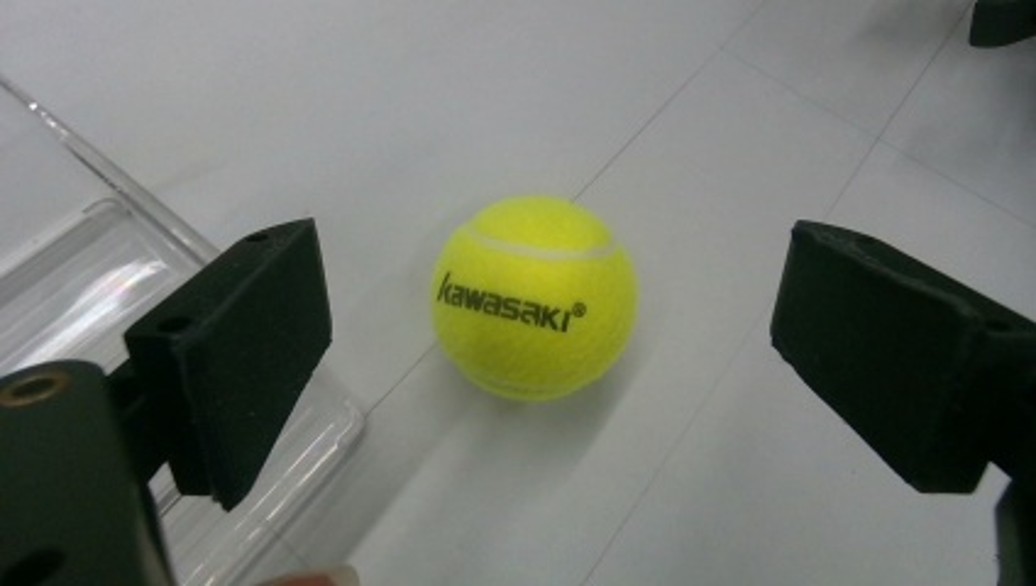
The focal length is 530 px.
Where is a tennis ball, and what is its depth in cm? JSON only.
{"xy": [533, 279], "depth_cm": 14.5}
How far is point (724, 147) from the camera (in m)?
0.252
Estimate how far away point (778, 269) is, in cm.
22.5
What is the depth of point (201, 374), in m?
0.063
